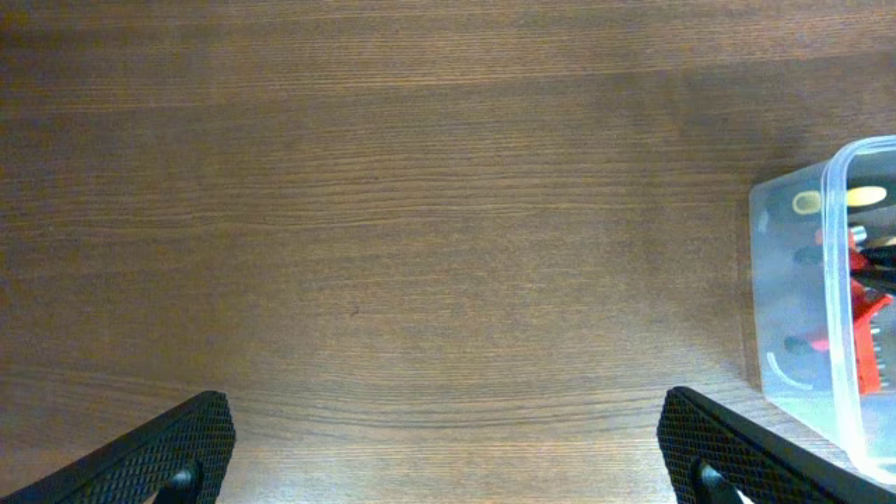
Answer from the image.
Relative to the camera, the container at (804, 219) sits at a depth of 27.8 centimeters.
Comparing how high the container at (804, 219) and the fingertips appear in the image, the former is higher.
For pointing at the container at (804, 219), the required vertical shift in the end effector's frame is down.
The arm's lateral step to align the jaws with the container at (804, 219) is 22.0 centimeters to the right.
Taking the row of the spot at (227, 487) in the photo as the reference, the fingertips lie above it.
